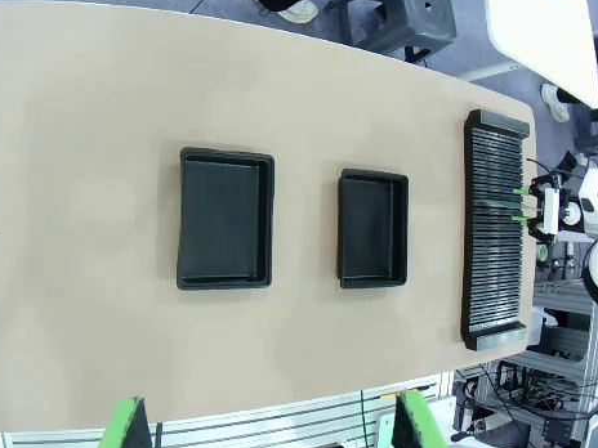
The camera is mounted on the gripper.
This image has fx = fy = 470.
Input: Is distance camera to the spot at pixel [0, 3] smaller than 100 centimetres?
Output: Yes.
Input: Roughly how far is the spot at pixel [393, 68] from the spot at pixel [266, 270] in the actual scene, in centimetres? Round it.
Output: The distance separating the spot at pixel [393, 68] and the spot at pixel [266, 270] is roughly 44 centimetres.
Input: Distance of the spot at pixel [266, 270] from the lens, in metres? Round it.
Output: The range from the camera to the spot at pixel [266, 270] is 0.66 metres.
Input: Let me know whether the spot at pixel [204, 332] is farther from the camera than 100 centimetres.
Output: No.
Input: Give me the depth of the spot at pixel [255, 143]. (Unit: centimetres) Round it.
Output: Seen from the camera, the spot at pixel [255, 143] lies at a depth of 68 centimetres.
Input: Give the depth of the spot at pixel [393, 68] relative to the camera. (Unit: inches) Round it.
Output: The camera is separated from the spot at pixel [393, 68] by 32 inches.
